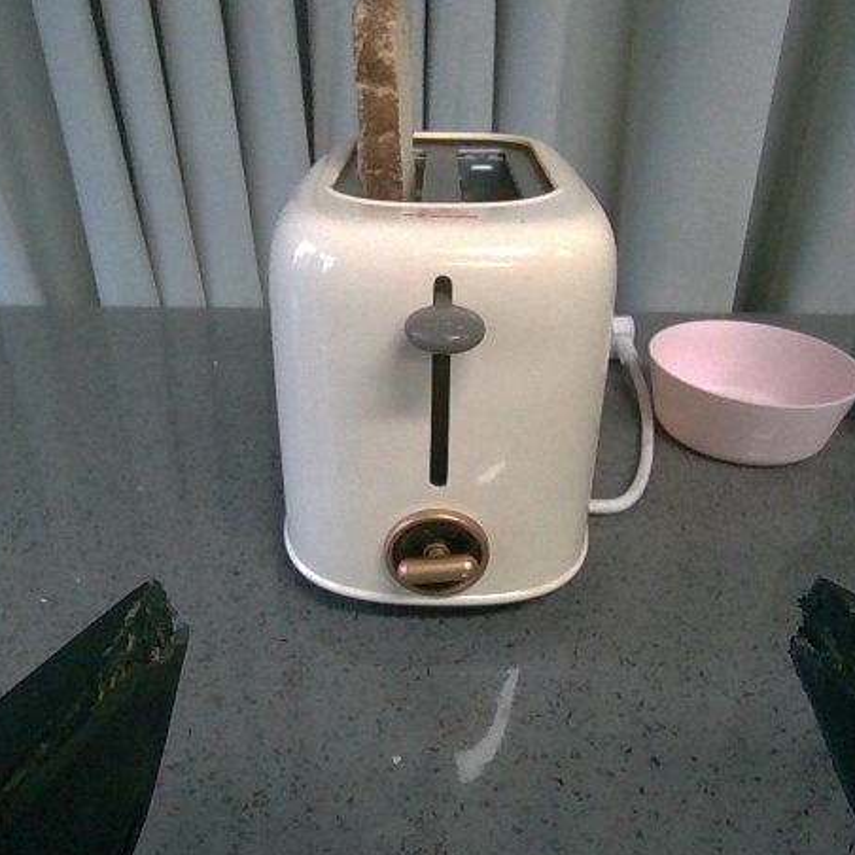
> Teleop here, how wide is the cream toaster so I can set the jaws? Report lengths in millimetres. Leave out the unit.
121
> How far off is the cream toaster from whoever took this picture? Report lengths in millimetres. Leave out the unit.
227
